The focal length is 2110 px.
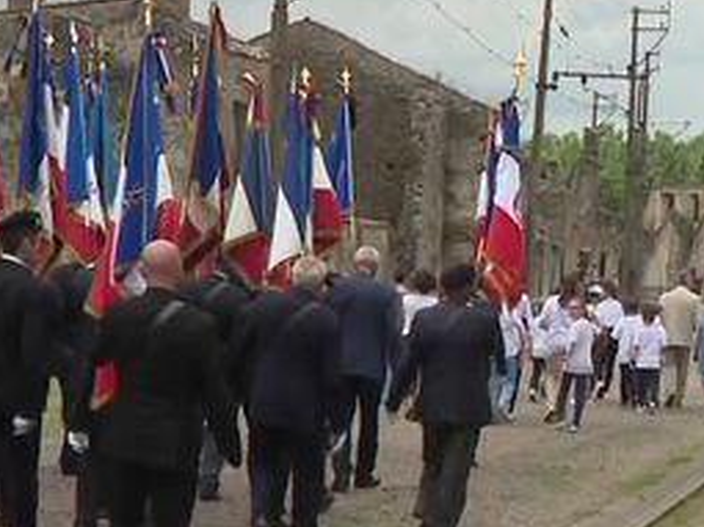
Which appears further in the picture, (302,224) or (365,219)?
(365,219)

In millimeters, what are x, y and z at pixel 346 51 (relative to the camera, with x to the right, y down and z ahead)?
(-156, -5940, 58966)

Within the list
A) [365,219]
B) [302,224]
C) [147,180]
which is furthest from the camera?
[365,219]

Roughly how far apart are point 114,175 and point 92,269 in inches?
221

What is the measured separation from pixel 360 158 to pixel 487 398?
1821 inches

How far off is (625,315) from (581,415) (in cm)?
541

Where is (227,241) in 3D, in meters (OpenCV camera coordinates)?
(-0.88, -0.16, 14.98)

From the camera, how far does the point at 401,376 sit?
1402cm

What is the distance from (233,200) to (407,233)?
44.0m

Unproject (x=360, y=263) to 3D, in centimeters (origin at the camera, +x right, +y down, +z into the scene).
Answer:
(7, 0, 1679)

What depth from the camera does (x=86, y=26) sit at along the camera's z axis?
42.4 meters

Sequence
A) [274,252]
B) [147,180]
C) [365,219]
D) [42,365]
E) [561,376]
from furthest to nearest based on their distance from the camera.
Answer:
[365,219] > [561,376] > [274,252] > [147,180] > [42,365]

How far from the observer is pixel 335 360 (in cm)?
1292

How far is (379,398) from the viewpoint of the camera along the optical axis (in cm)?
1690

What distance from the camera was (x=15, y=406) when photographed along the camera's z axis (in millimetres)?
11318

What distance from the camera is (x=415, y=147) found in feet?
194

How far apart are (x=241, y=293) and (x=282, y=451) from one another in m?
1.57

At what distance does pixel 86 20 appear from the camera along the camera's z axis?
4803 centimetres

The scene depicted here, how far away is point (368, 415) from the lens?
17019 millimetres

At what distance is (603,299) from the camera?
30564mm

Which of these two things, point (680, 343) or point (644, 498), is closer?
point (644, 498)

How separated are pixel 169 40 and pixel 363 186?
14171 mm

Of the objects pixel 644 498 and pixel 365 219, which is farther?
pixel 365 219
